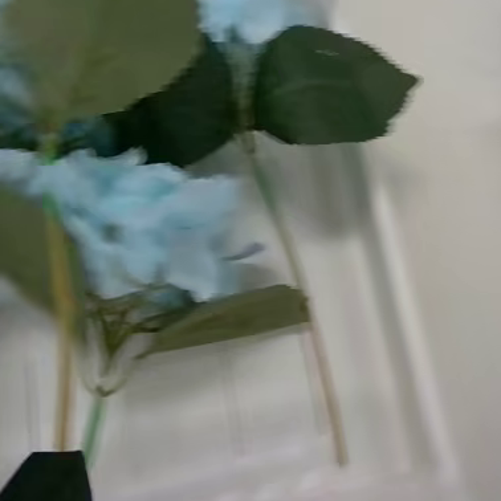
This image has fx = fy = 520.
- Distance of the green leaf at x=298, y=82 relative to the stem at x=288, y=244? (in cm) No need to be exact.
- Close to 11 cm.
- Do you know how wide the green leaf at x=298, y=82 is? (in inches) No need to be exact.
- That'd be about 3 in.
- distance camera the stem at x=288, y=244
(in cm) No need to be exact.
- Approximately 35 cm.
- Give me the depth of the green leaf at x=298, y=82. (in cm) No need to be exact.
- Estimated at 31 cm.
